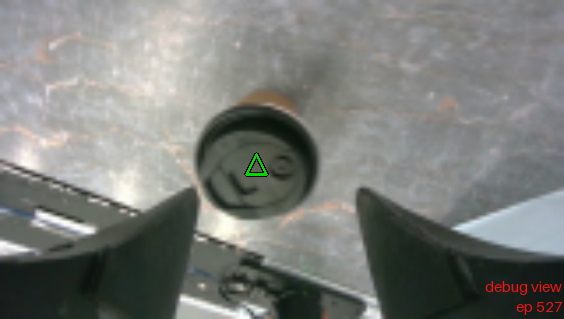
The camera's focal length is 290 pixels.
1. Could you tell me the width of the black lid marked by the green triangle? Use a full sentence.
The real width of the black lid marked by the green triangle is roughly 3.3 inches.
